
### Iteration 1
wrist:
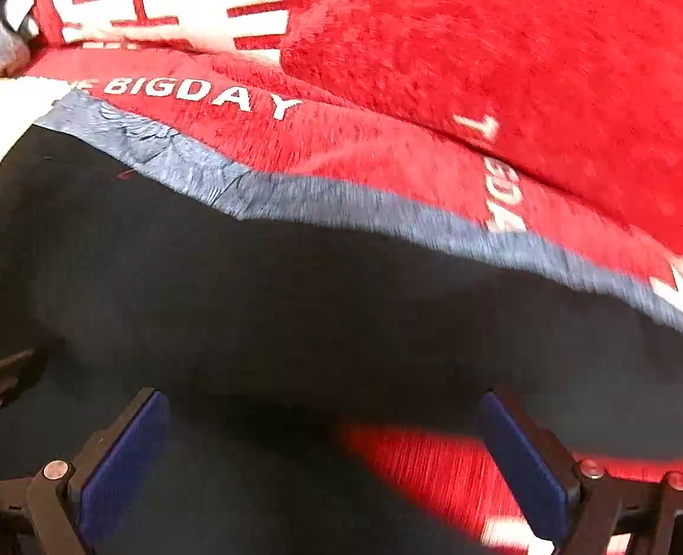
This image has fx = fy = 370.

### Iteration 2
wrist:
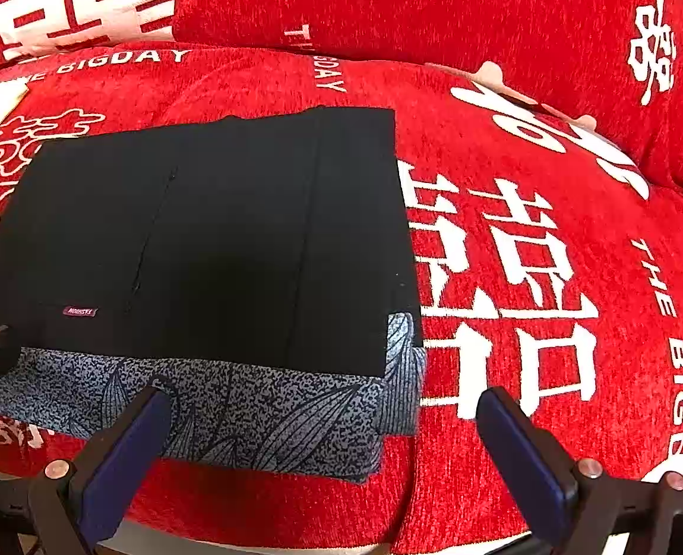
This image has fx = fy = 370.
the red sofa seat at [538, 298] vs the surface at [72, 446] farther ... the red sofa seat at [538, 298]
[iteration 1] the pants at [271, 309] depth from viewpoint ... 17.9cm
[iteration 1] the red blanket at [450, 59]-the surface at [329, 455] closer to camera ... the surface at [329, 455]
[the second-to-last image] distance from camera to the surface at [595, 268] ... 24.1cm
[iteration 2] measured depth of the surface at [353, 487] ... 18.7cm
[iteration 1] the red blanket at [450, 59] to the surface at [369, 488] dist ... 27.5cm
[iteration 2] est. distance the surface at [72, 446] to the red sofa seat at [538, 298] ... 35.4cm
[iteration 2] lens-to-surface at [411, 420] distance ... 14.3cm
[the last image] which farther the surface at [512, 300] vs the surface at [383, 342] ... the surface at [512, 300]
